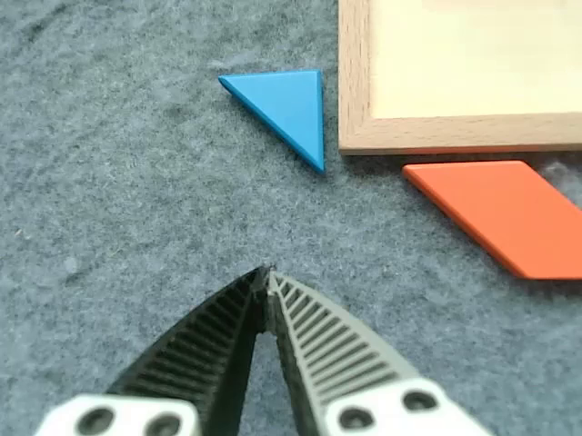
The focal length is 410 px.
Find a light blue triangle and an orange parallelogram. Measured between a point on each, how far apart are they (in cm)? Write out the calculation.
Light blue triangle: at (284, 108), depth ~ 13.2 cm
Orange parallelogram: at (505, 212), depth ~ 12.1 cm
Gap in the image plane ~ 7.3 cm
Depth gap = 13.2 - 12.1 = 1.1 cm
Straight-line distance = sqrt(gap in the image plane**2 + depth gap**2) = sqrt(7.3**2 + 1.1**2) = 7.4 cm
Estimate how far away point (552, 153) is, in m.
0.128
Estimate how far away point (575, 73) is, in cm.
12.8
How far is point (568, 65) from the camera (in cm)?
12.8
